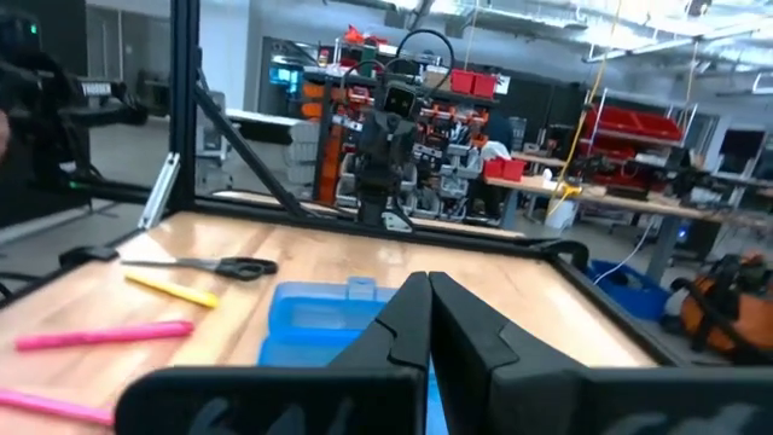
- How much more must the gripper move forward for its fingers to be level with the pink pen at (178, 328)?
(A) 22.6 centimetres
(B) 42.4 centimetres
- (A) 22.6 centimetres
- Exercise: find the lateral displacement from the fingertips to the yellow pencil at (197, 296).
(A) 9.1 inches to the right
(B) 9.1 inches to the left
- (B) 9.1 inches to the left
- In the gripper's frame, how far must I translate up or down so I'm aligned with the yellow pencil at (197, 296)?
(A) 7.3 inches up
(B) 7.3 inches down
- (B) 7.3 inches down
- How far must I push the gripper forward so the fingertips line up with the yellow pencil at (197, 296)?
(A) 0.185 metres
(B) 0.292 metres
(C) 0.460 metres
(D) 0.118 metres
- (B) 0.292 metres
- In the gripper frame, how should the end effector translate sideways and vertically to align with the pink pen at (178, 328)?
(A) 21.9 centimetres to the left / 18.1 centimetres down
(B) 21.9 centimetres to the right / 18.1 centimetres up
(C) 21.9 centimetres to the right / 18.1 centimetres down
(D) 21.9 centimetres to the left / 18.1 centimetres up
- (A) 21.9 centimetres to the left / 18.1 centimetres down
